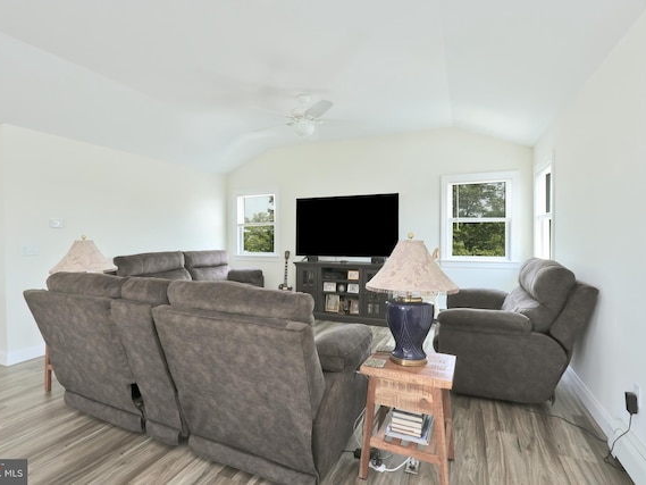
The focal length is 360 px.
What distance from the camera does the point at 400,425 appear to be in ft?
6.03

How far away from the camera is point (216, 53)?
305 cm

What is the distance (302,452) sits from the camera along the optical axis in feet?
5.49

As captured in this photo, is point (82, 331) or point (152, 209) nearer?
point (82, 331)

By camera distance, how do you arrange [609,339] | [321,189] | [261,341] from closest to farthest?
[261,341] → [609,339] → [321,189]

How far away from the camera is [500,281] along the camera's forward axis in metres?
4.90

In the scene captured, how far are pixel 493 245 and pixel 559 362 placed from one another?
2.70 metres

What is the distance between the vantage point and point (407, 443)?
1840 mm

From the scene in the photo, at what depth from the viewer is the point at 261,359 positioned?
158 centimetres

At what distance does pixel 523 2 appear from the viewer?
2.08 meters

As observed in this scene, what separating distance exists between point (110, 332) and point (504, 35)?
3.16m

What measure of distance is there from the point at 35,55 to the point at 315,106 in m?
2.42

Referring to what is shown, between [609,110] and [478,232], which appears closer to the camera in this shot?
[609,110]

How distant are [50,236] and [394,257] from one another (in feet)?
13.0

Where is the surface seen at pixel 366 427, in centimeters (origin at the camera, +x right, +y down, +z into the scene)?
(22, 94, 184)

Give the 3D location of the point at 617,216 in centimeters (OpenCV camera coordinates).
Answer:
(176, -16, 221)

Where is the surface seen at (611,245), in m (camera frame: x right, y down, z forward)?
(1.79, 0.02, 2.29)

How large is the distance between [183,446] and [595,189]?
125 inches

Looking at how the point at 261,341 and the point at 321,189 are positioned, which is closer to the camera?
the point at 261,341

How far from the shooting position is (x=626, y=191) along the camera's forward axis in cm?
210

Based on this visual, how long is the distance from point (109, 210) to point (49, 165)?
34.4 inches

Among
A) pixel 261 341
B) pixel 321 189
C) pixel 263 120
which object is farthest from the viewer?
pixel 321 189

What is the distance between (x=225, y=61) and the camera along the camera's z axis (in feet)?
10.5
